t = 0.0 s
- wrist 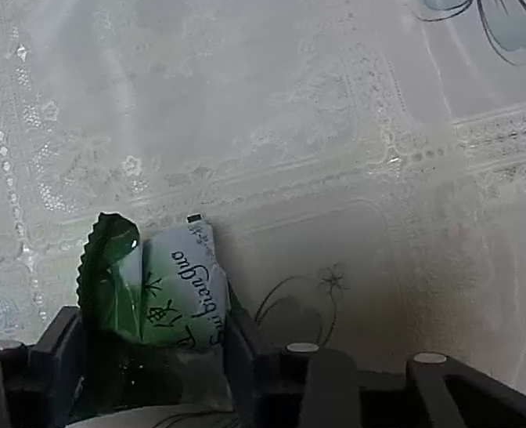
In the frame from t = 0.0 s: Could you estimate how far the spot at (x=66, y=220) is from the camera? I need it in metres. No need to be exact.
0.18 metres
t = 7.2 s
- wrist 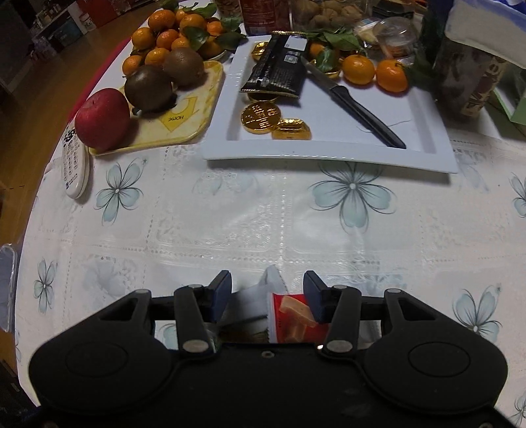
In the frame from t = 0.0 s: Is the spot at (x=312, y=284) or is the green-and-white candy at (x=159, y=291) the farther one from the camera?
The spot at (x=312, y=284)
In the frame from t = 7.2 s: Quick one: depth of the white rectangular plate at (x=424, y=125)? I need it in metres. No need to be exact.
0.21 metres
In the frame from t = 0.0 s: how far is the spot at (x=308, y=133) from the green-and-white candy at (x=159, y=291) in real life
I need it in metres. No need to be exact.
0.08 metres
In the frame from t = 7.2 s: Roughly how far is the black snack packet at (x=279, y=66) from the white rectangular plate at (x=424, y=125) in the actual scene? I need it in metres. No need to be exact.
0.17 metres
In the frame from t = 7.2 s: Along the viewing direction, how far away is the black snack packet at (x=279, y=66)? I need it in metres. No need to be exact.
0.24 metres
